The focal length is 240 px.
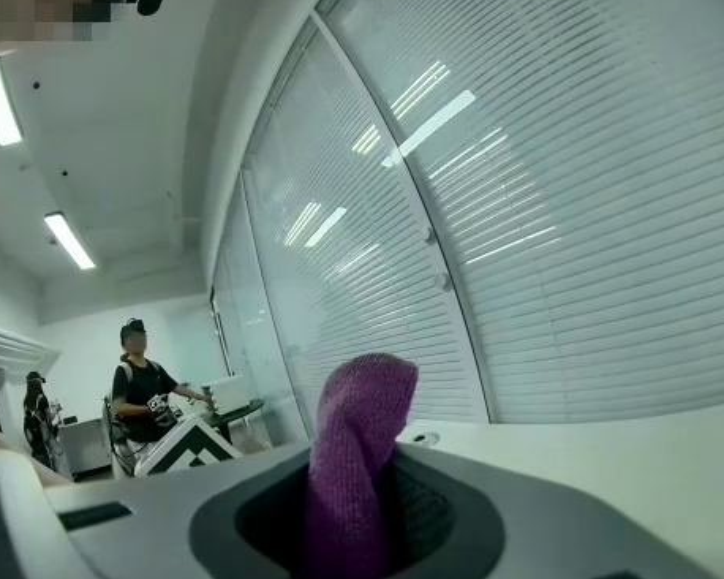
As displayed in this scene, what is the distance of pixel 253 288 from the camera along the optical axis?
5.286 feet

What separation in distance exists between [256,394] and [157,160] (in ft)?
9.64

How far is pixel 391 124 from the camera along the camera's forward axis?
584 millimetres

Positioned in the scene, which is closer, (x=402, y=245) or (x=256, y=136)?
(x=402, y=245)

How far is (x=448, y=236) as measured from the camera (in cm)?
51.5

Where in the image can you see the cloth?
(351, 521)

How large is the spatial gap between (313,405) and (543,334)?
3.545 feet

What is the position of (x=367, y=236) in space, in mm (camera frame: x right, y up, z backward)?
(17, 155, -698)

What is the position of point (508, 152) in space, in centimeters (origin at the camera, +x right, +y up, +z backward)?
(27.8, 26.6, -39.6)

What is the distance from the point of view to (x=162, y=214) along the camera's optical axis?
2.90 meters

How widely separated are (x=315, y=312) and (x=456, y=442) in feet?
2.38

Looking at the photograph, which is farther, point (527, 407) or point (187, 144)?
point (187, 144)

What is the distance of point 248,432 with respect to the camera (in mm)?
3122

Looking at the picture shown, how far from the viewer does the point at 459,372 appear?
50.6 cm

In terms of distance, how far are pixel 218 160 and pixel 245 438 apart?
362.5 centimetres

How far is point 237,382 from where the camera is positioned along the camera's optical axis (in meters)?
1.70

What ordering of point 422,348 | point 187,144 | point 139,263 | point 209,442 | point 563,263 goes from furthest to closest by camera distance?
1. point 139,263
2. point 187,144
3. point 422,348
4. point 563,263
5. point 209,442

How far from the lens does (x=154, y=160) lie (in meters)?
2.09
